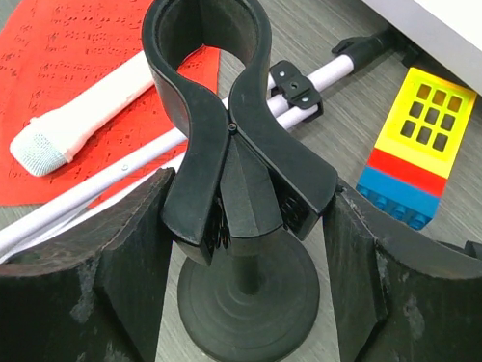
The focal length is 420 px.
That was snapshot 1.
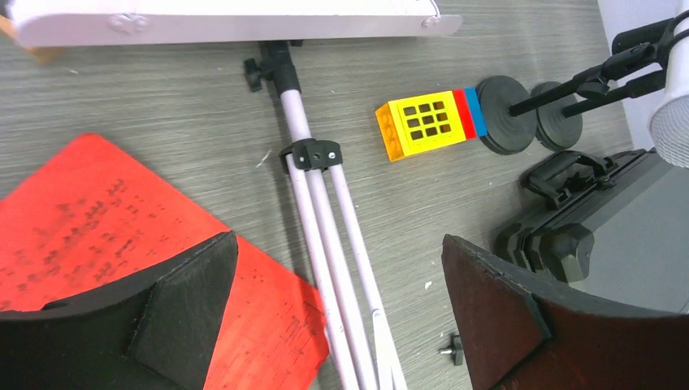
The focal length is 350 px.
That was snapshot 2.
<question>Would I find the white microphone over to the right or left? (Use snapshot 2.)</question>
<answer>right</answer>
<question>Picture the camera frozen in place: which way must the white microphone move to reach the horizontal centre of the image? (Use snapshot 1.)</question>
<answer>right</answer>
